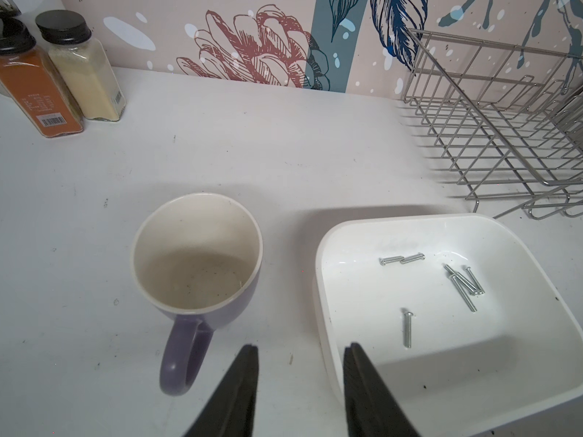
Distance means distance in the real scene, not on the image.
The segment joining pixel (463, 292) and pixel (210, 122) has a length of 15.9 inches.
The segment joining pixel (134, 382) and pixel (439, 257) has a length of 13.5 inches.
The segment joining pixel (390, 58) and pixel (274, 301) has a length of 18.0 inches.
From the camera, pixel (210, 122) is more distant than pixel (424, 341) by 4.8 inches.
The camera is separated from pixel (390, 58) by 17.6 inches.
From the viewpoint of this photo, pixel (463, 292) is 11.2 inches away.
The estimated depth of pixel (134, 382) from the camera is 8.1 inches.
